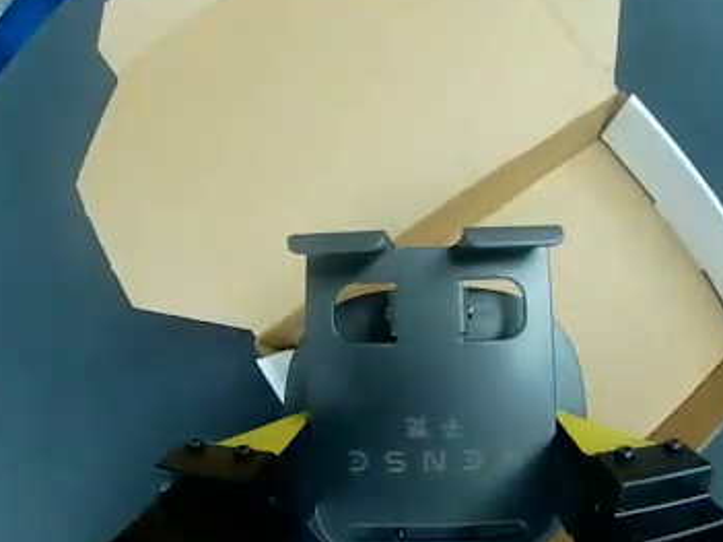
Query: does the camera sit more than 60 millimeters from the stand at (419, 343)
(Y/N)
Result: Y.
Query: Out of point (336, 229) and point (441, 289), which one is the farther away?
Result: Point (336, 229).
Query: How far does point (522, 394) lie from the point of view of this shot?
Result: 97 millimeters.
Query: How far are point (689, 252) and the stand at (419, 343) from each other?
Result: 174 millimeters.
